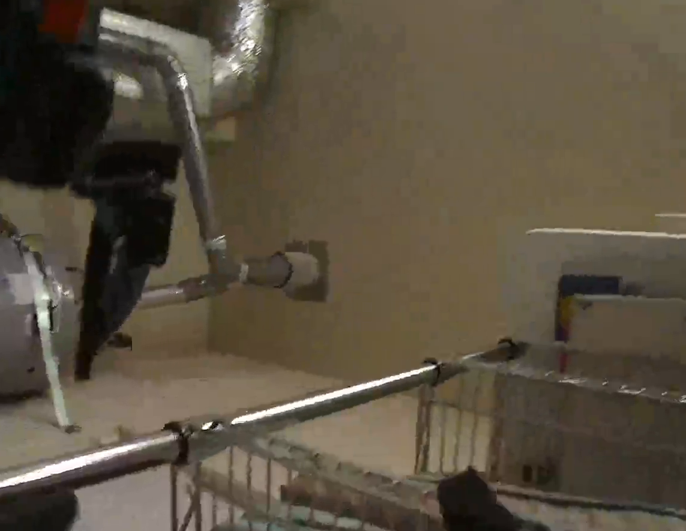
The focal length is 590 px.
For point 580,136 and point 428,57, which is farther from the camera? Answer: Point 428,57
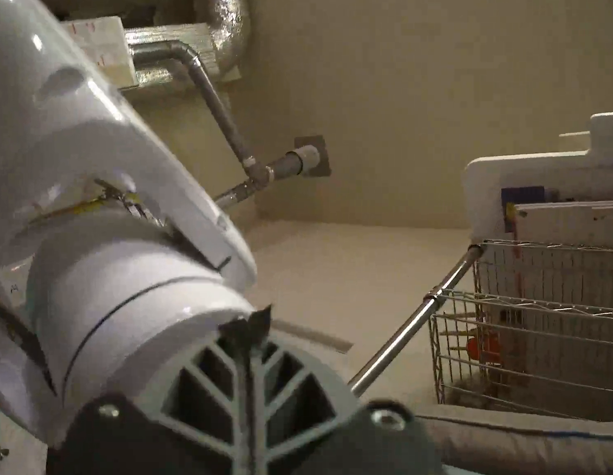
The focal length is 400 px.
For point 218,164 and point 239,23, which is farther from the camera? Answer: Point 218,164
